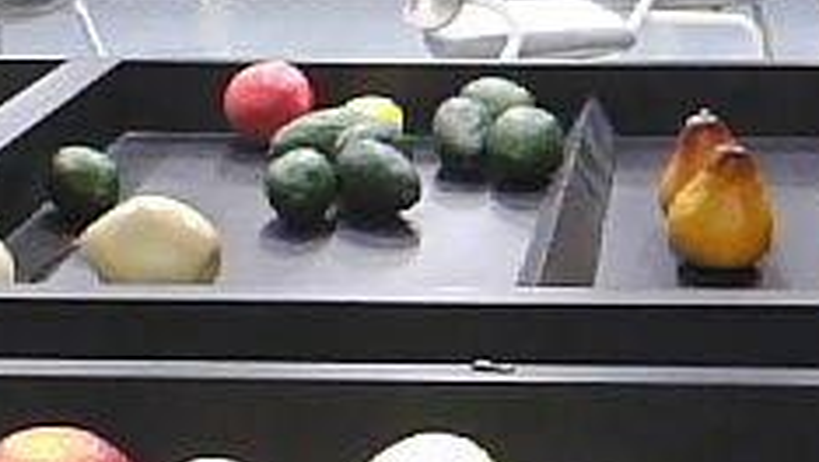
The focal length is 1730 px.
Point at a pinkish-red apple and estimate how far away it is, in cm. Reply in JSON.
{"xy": [264, 96], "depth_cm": 156.2}
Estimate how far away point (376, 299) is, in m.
0.950
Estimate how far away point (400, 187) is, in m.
1.340
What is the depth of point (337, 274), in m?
1.231
